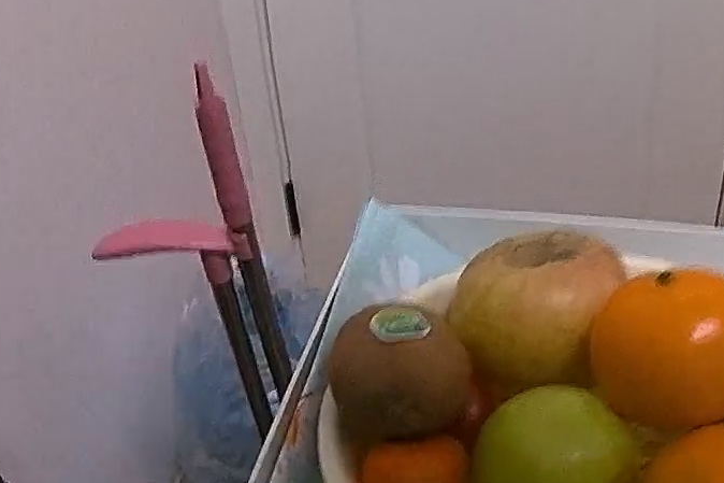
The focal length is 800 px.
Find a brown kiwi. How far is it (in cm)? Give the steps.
Location: (396, 363)
Opposite edges: (328, 381), (470, 361)
Size in the image = sqrt((470 - 328)^2 + (381 - 361)^2) = 143 px
True size: about 4.9 cm
Depth = focal length * true size / size in the image = 800 * 4.9 / 143 = 27.4 cm
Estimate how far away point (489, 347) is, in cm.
30.3
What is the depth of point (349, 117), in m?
1.311
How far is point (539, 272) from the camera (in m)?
0.299
